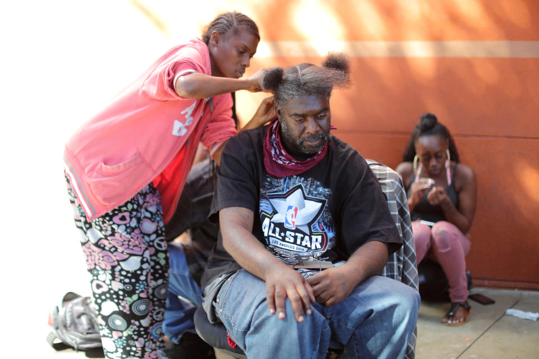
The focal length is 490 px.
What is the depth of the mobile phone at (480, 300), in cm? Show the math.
Edge pixels: (470, 294), (492, 304)
Actual size across the view: about 17.8 cm
Size in the image = sqrt((492 - 470)^2 + (304 - 294)^2) = 24 px
Distance = focal length * actual size / size in the image = 490 * 17.8 / 24 = 363.4 cm
